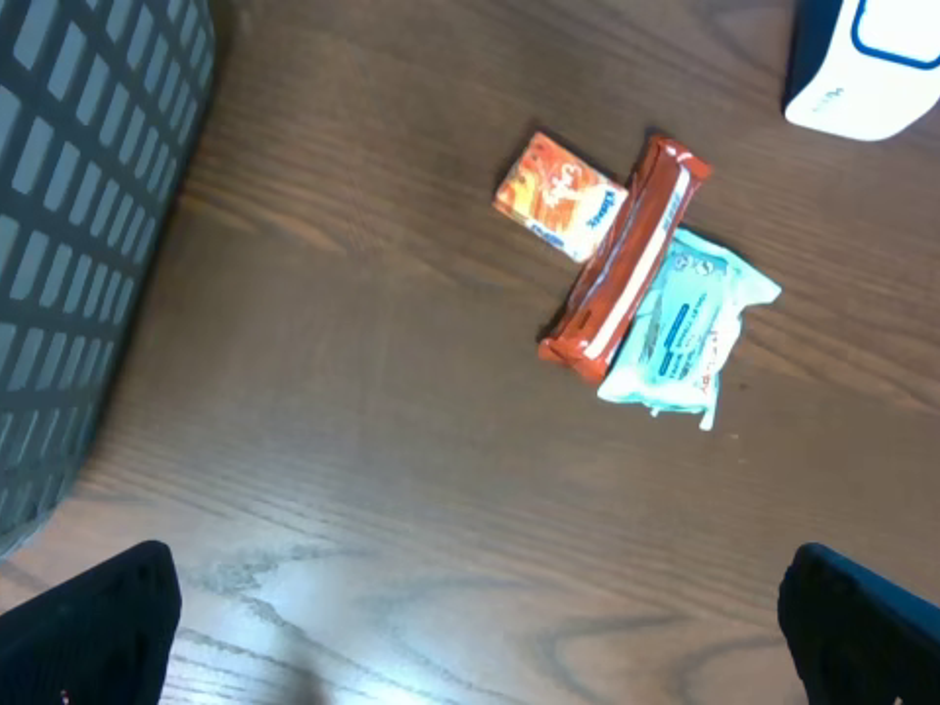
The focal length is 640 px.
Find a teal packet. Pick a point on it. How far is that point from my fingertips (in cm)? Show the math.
Where the fingertips would meet: at (470, 577), depth ~ 9.5 cm
Teal packet: at (688, 320), depth ~ 41.3 cm
Ahead = object depth - fingertip depth = 41.3 - 9.5 = 31.8 cm
Right of the fingertips ~ 13.8 cm
Down from the fingertips ~ -5.5 cm
Straight-line distance = sqrt(ahead**2 + right**2 + down**2) = sqrt(31.8**2 + 13.8**2 + (-5.5)**2) = 35.1 cm
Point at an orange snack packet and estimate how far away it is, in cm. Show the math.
Position in the image: (582, 341)
Edges: (570, 365), (684, 148)
Span in the image = sqrt((684 - 570)**2 + (365 - 148)**2) = 245 px
Actual span ~ 17.0 cm
Depth = focal length * actual span / span in the image = 640 * 17.0 / 245 = 44.4 cm
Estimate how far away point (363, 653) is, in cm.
40.8
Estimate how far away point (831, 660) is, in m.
0.084
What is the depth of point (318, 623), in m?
0.405
